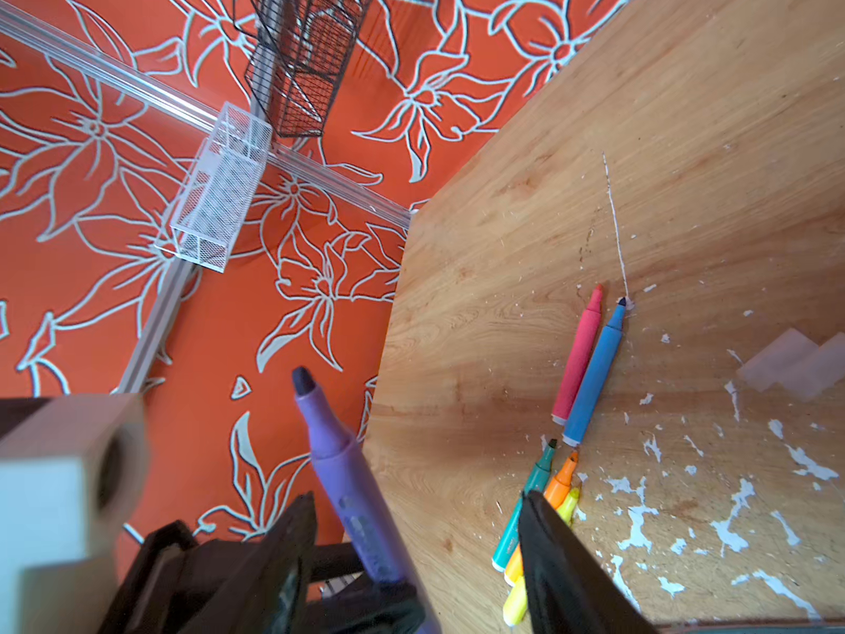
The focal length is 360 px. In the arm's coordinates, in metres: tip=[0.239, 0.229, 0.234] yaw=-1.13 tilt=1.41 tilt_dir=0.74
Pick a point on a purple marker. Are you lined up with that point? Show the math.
Purple marker: pixel (336, 458)
Where the gripper would land if lowered vertically: (812, 575)
Gap right in the picture ~ -0.015 m
Gap up in the picture ~ 0.014 m
Picture right, in the arm's axes = (cos(yaw), sin(yaw)) = (cos(-1.13), sin(-1.13)) = (0.427, -0.904)
Picture up, in the arm's axes = (-sin(yaw), cos(yaw)) = (0.904, 0.427)
Move = gap right * picture right + gap up * picture up = -0.015 * (0.427, -0.904) + 0.014 * (0.904, 0.427) = (0.006, 0.020) m
Goal = tip + move = (0.239, 0.229) + (0.006, 0.020) = (0.245, 0.249) m
Distance to move = sqrt(0.006**2 + 0.020**2) = 0.021 m
Lined up (within 0.02 m)? 0.021 >= 0.02, so no
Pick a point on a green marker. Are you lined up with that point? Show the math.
Green marker: pixel (541, 469)
Where the gripper would land if lowered vertically: (812, 575)
Gap right in the picture ~ -0.137 m
Gap up in the picture ~ 0.089 m
Picture right, in the arm's axes = (cos(yaw), sin(yaw)) = (cos(-1.13), sin(-1.13)) = (0.427, -0.904)
Picture up, in the arm's axes = (-sin(yaw), cos(yaw)) = (0.904, 0.427)
Move = gap right * picture right + gap up * picture up = -0.137 * (0.427, -0.904) + 0.089 * (0.904, 0.427) = (0.022, 0.162) m
Goal = tip + move = (0.239, 0.229) + (0.022, 0.162) = (0.261, 0.391) m
Distance to move = sqrt(0.022**2 + 0.162**2) = 0.163 m
Lined up (within 0.02 m)? 0.163 >= 0.02, so no
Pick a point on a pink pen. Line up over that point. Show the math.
Pink pen: pixel (593, 311)
Where the gripper would land if lowered vertically: (812, 575)
Gap right in the picture ~ -0.037 m
Gap up in the picture ~ 0.186 m
Picture right, in the arm's axes = (cos(yaw), sin(yaw)) = (cos(-1.13), sin(-1.13)) = (0.427, -0.904)
Picture up, in the arm's axes = (-sin(yaw), cos(yaw)) = (0.904, 0.427)
Move = gap right * picture right + gap up * picture up = -0.037 * (0.427, -0.904) + 0.186 * (0.904, 0.427) = (0.152, 0.113) m
Goal = tip + move = (0.239, 0.229) + (0.152, 0.113) = (0.391, 0.342) m
Distance to move = sqrt(0.152**2 + 0.113**2) = 0.189 m
Lined up already (within 0.02 m)? 0.189 >= 0.02, so no
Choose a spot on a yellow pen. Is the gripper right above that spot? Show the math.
Yellow pen: pixel (516, 606)
Where the gripper would land if lowered vertically: (812, 575)
Gap right in the picture ~ -0.198 m
Gap up in the picture ~ 0.005 m, after correcting for the viewing angle (in raw pixels, the point is below the landing spot)
Picture right, in the arm's axes = (cos(yaw), sin(yaw)) = (cos(-1.13), sin(-1.13)) = (0.427, -0.904)
Picture up, in the arm's axes = (-sin(yaw), cos(yaw)) = (0.904, 0.427)
Move = gap right * picture right + gap up * picture up = -0.198 * (0.427, -0.904) + 0.005 * (0.904, 0.427) = (-0.080, 0.181) m
Goal = tip + move = (0.239, 0.229) + (-0.080, 0.181) = (0.159, 0.410) m
Distance to move = sqrt((-0.080)**2 + 0.181**2) = 0.198 m
Lined up (within 0.02 m)? 0.198 >= 0.02, so no
